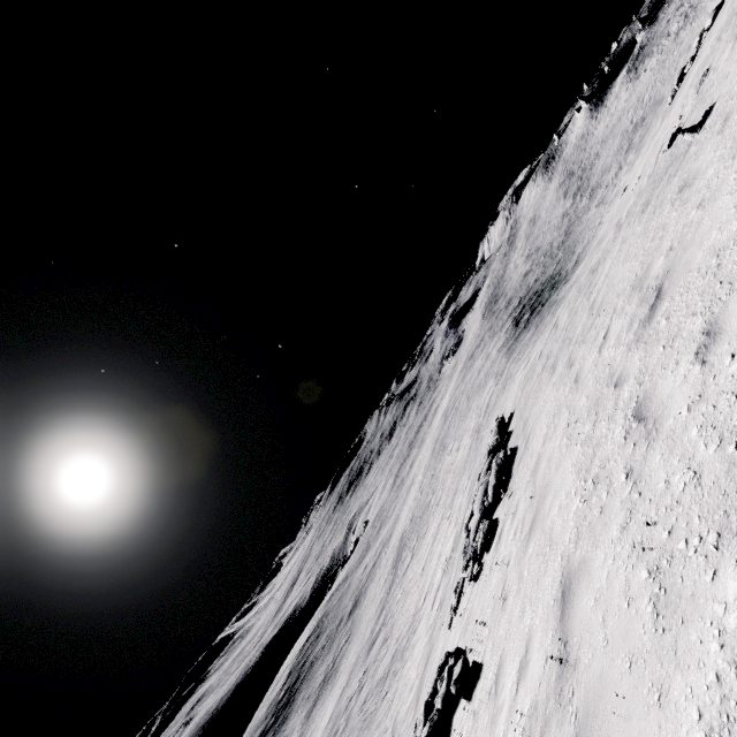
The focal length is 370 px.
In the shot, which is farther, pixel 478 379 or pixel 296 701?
pixel 296 701

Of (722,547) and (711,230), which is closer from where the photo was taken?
(722,547)

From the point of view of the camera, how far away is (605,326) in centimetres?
799

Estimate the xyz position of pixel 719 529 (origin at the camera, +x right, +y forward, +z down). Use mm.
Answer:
(2221, 2334, 1017)

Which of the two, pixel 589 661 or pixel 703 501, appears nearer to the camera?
pixel 703 501

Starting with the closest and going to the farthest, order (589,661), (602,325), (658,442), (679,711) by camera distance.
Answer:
(679,711)
(589,661)
(658,442)
(602,325)

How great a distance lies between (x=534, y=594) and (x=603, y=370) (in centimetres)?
391

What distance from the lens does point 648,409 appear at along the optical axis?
412 cm

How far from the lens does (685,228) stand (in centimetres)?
581

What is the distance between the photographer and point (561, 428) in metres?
7.14

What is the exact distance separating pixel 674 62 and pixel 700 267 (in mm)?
63788

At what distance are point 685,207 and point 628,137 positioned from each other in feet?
202

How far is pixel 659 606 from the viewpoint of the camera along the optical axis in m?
2.53

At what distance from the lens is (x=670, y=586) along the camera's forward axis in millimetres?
2512

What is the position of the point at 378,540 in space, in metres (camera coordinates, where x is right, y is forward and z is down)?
(1.73, 65.12, 30.43)

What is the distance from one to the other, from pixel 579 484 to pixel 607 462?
700 mm

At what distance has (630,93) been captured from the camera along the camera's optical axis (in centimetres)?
6112

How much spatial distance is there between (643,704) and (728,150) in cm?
737

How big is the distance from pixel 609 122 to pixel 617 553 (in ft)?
289

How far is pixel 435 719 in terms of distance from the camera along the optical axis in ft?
23.1

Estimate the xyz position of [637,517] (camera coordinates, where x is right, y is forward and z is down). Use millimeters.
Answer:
(2423, 3320, 1344)

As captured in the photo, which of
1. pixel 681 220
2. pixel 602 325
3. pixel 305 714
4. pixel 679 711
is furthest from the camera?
pixel 305 714

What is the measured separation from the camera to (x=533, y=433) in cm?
995
